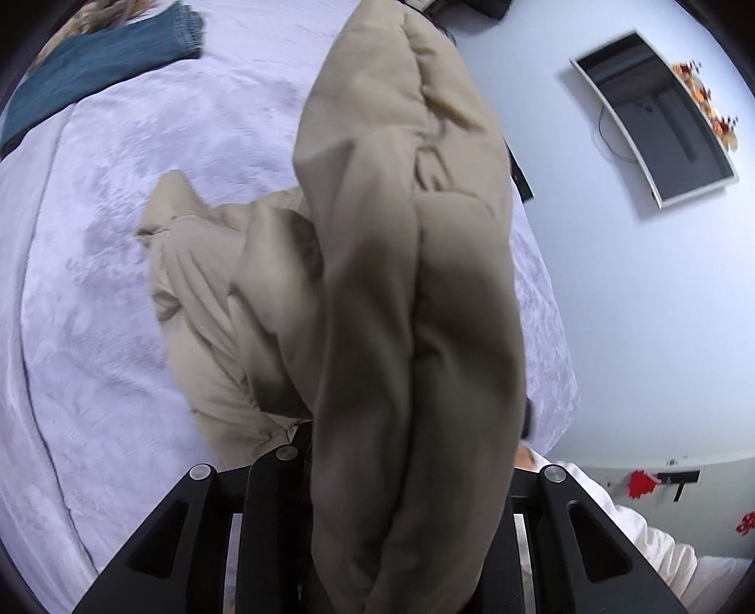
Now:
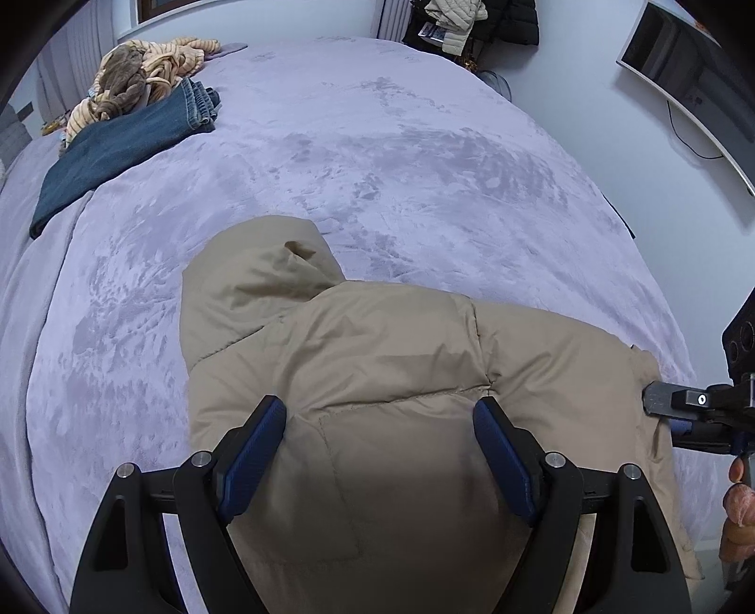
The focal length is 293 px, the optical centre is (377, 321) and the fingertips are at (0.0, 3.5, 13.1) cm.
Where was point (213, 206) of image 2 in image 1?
[222, 132]
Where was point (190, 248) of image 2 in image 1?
[207, 164]
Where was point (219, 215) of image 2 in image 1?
[229, 141]
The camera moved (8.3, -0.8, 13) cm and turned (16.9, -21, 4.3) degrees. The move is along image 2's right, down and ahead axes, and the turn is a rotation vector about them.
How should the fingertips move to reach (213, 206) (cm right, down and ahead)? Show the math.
Same point in image 1: (222, 132)
Lens distortion: too large to triangulate
Depth by eye: about 25.9 cm
Right of the camera: about -17.5 cm
Down from the camera: about -12.3 cm
Offset = (right, down, depth) - fingertips = (-17.5, -12.3, 25.9) - (0.0, 3.5, 13.1) = (-17.5, -15.8, 12.8) cm
Between the fingers? no
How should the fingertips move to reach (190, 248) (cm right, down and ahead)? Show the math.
Same point in image 1: (207, 164)
Lens distortion: too large to triangulate
Depth by eye: about 23.3 cm
Right of the camera: about -17.9 cm
Down from the camera: about -7.0 cm
Offset = (right, down, depth) - fingertips = (-17.9, -7.0, 23.3) - (0.0, 3.5, 13.1) = (-17.9, -10.5, 10.2) cm
Between the fingers? no
